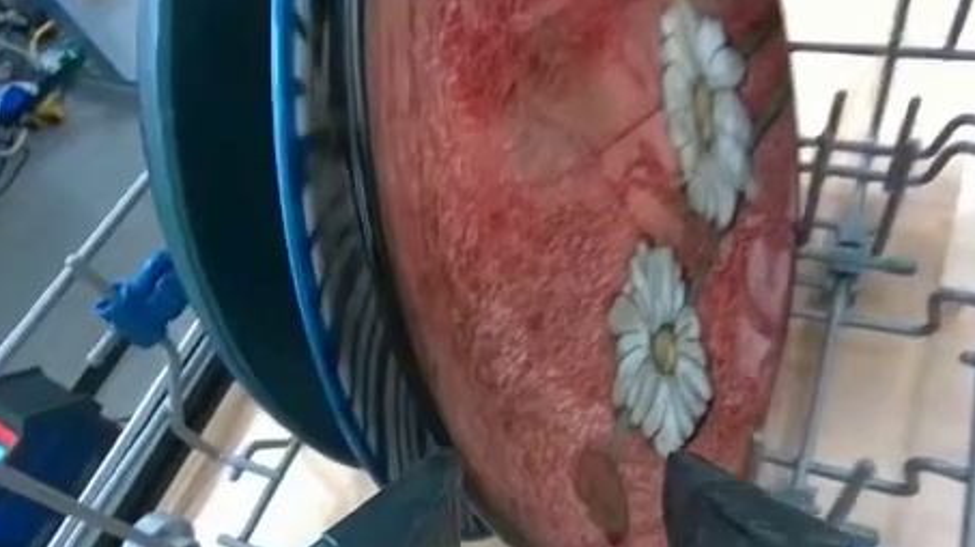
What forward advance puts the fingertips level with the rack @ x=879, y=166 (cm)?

Roughly 20.0 cm

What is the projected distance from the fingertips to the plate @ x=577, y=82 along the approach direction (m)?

Roughly 0.078 m

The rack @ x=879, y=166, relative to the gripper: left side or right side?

Right

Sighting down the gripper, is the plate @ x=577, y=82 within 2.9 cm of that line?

No

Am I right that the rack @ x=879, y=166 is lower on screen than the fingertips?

No

